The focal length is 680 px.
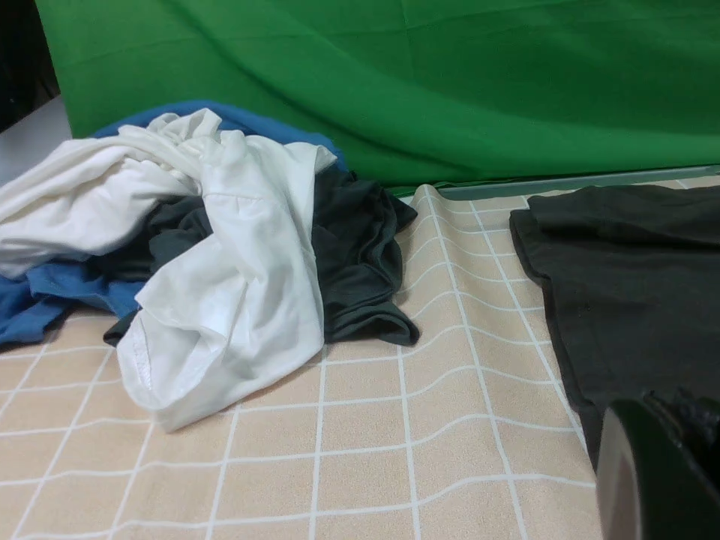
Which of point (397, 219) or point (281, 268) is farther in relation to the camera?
point (397, 219)

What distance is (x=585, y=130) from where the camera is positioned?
632mm

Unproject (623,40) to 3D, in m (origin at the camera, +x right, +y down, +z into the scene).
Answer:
(0.234, -0.204, 0.594)

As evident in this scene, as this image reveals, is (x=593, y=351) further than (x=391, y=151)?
No

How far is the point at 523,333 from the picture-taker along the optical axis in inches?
16.39

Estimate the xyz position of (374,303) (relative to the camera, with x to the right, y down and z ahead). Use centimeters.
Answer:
(1.0, 2.3, 46.1)

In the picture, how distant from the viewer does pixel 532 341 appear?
41.1cm

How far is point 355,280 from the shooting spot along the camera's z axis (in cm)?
47.8

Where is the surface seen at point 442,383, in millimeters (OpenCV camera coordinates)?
(47, 65, 382)

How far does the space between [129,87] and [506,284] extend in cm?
38.8

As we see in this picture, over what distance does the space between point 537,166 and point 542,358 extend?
0.952 feet

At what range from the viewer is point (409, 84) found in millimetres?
618

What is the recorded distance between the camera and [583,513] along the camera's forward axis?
298 mm

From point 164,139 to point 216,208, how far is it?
101 mm

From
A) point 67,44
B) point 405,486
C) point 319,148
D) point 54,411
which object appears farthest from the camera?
point 67,44

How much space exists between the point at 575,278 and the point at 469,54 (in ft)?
0.818

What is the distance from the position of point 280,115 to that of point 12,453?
0.367m

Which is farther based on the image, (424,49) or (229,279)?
(424,49)

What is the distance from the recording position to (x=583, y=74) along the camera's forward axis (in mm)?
609

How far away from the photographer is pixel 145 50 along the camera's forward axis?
611 millimetres

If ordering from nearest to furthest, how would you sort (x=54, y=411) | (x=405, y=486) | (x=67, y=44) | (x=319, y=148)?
(x=405, y=486)
(x=54, y=411)
(x=319, y=148)
(x=67, y=44)

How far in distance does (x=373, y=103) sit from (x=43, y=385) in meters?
0.358

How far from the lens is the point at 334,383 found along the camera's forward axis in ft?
1.319
